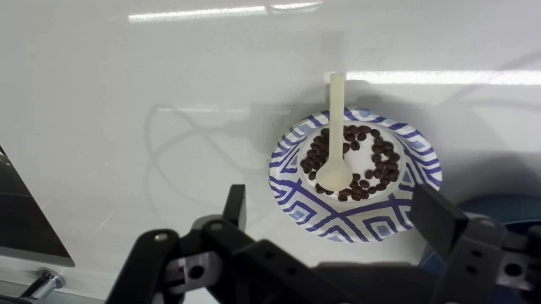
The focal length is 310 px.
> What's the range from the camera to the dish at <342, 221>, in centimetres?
32.4 centimetres
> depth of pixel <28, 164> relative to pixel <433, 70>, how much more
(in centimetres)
17.6 centimetres
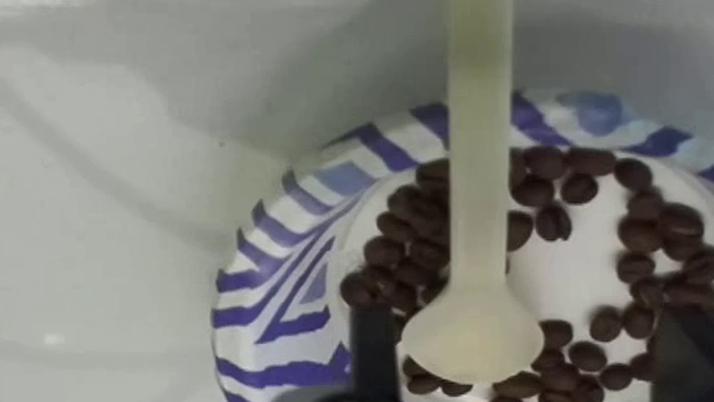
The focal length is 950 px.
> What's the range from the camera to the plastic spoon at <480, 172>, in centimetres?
17.8 centimetres
